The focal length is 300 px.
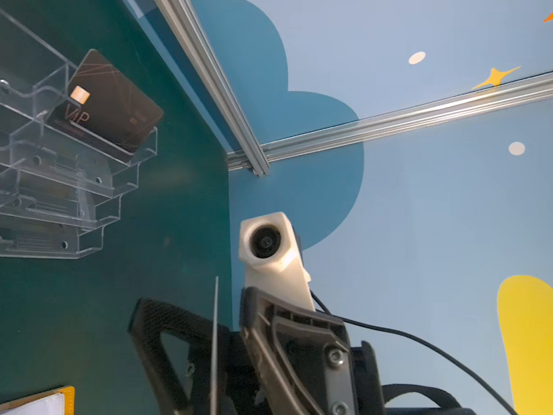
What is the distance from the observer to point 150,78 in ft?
1.503

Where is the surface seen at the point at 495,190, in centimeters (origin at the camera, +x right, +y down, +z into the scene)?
(41.8, -2.5, 72.3)

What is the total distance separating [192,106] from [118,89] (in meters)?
0.416

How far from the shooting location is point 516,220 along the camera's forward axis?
701mm

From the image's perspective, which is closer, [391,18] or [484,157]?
[391,18]

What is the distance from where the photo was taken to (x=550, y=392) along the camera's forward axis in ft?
1.999

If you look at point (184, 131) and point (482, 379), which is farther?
point (482, 379)

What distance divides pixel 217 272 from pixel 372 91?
1.538ft

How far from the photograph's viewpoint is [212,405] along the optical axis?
0.082 meters

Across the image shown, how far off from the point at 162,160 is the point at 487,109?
0.682 metres

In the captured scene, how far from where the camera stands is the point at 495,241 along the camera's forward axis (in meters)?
0.695

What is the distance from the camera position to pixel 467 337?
65.3 centimetres

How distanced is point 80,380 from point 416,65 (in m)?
0.711

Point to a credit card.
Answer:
(214,364)

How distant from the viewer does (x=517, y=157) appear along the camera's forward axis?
0.735 m

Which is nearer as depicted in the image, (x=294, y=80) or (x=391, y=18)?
(x=391, y=18)

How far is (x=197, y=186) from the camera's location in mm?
578

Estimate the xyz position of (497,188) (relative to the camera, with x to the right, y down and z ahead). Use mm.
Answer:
(421, -28, 724)
